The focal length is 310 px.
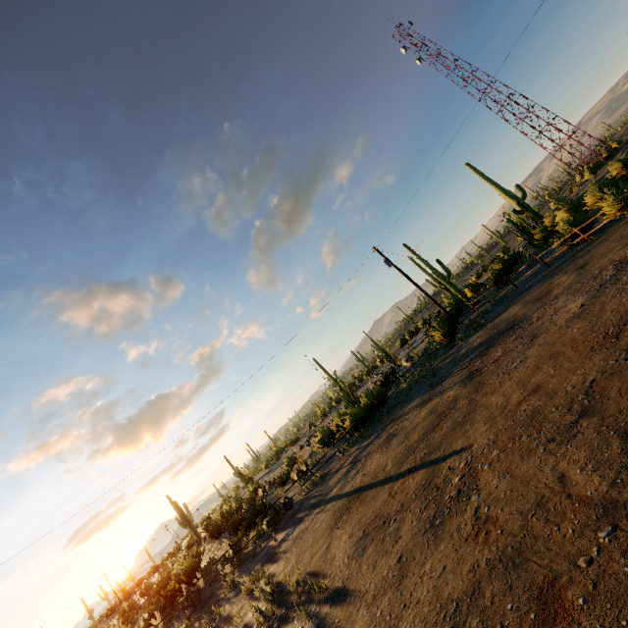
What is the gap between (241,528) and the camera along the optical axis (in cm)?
2020

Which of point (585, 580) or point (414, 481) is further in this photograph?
point (414, 481)

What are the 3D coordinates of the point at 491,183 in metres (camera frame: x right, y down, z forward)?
(14.97, -11.08, 26.55)

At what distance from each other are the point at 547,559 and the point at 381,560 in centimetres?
353

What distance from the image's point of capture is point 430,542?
17.3 ft

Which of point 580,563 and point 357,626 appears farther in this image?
point 357,626

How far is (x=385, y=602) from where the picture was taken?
193 inches

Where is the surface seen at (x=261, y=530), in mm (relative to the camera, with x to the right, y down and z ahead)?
(-2837, 11693, 16969)

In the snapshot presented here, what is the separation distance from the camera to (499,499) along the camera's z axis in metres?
4.75

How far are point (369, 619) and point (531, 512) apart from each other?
10.0 ft

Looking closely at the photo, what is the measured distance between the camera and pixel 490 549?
411 centimetres

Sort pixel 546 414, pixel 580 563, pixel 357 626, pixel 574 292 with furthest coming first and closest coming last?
pixel 574 292
pixel 546 414
pixel 357 626
pixel 580 563

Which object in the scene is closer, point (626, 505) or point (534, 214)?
point (626, 505)

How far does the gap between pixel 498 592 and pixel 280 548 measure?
11.2m

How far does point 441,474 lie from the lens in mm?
6965

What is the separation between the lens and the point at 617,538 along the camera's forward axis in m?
3.01

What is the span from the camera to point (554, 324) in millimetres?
8867

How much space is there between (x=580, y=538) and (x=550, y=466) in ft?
4.24

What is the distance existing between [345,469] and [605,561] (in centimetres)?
1272

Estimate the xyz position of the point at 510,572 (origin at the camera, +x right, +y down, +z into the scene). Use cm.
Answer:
(226, 297, 361)

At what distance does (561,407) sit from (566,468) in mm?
1520

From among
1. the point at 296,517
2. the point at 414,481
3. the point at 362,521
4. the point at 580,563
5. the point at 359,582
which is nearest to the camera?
the point at 580,563

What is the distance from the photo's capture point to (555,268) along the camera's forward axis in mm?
15664
